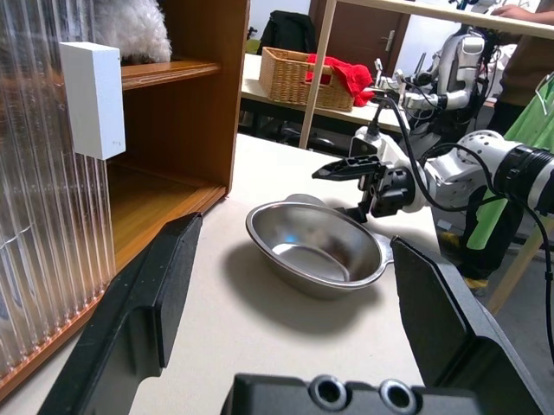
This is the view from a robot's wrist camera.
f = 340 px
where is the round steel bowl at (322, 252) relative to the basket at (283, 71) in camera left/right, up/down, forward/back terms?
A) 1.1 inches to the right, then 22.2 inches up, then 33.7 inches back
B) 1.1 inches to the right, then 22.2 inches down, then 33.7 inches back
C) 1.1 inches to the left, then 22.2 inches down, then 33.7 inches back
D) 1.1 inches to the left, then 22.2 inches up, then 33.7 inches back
B)
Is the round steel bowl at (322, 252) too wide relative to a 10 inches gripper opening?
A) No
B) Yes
A)
